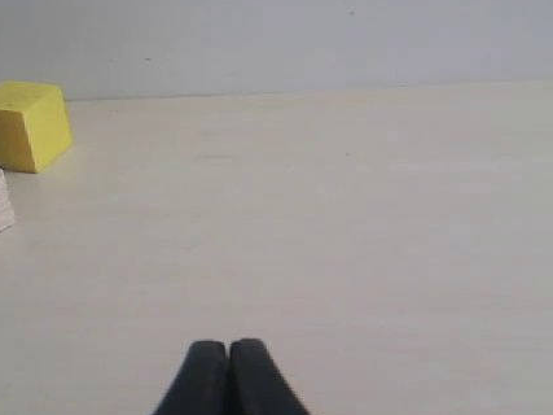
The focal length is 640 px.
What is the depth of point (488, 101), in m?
0.633
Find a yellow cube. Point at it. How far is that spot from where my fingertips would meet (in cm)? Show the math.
Where the fingertips would meet: pixel (227, 389), depth ≈ 12.0 cm
Yellow cube: pixel (18, 121), depth ≈ 54.4 cm
Forward = object depth − fingertip depth = 54.4 − 12.0 = 42.4 cm
Right of the fingertips ≈ -17.2 cm
Down from the fingertips ≈ -10.9 cm
Total distance = √(forward² + right² + down²) = √(42.4² + (-17.2)² + (-10.9)²) = 47.0 cm
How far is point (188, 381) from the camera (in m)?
0.098
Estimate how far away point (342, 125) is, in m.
0.613
